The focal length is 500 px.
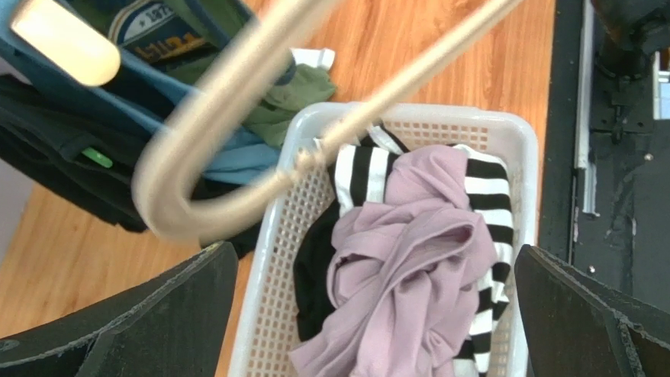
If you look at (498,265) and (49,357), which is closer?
(49,357)

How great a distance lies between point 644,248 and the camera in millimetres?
505

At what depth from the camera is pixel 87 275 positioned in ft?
2.228

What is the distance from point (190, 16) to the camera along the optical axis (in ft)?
1.520

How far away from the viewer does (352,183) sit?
0.549 metres

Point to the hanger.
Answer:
[261,42]

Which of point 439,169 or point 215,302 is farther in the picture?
point 439,169

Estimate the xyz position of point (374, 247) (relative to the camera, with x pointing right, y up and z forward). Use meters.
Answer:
(0.037, -0.055, 0.456)

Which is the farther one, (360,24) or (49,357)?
(360,24)

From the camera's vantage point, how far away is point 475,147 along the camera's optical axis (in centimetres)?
53.5

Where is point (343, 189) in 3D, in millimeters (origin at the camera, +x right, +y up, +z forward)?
(11, -1, 553)

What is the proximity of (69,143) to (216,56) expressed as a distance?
0.369 m

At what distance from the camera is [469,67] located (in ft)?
2.119

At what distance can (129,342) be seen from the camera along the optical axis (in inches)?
3.46

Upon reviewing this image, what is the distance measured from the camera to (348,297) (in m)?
0.453

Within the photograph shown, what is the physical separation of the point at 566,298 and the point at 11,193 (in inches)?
31.38

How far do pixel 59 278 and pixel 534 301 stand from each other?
0.706m

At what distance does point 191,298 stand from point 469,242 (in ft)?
1.099
